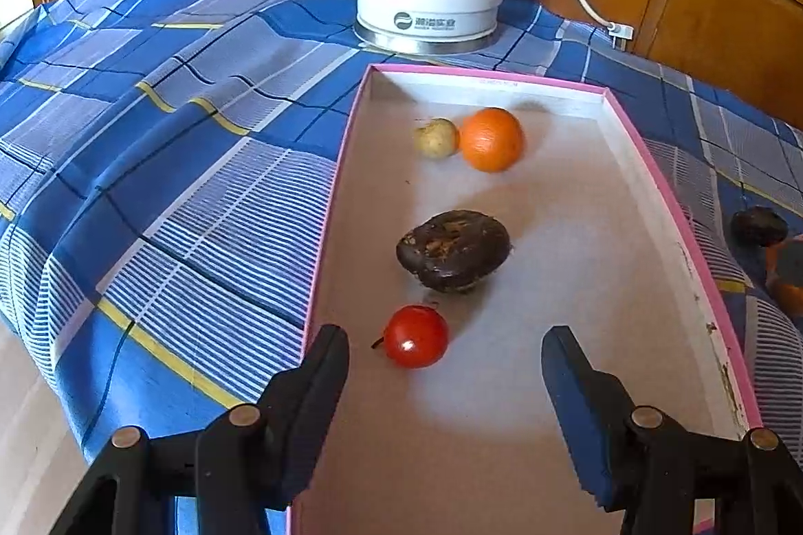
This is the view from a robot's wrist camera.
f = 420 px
the red tomato at (414, 336) is the destination; in depth from the camera, the small pale fruit at (437, 141) goes closer
Seen from the camera, the offset of the cloth at (139, 156) from the small pale fruit at (437, 141) is 7.6 in to the left, 0.2 in down and 1.3 in back.
the on-screen vertical direction for getting the dark lumpy fruit at (452, 250) to the red tomato at (414, 336) is down
Since the cloth at (139, 156) won't move, the red tomato at (414, 336) must go to the left in the image to meet it.
The horizontal direction the dark lumpy fruit at (452, 250) must move in the image to reach the cloth at (139, 156) is left.
